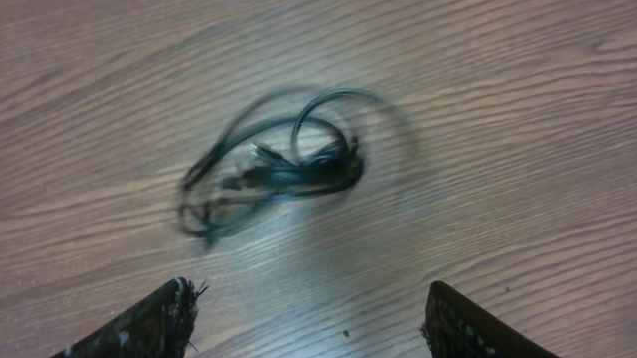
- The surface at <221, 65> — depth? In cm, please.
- Approximately 30.8 cm.
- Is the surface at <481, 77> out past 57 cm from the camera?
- no
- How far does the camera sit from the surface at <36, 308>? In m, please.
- The camera is 0.302 m from the surface at <36, 308>.
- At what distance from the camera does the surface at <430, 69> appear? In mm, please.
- I'd estimate 313 mm.
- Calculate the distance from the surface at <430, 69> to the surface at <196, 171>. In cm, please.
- Approximately 24.5 cm.
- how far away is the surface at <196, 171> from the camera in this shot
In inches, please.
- Around 12.1 in.
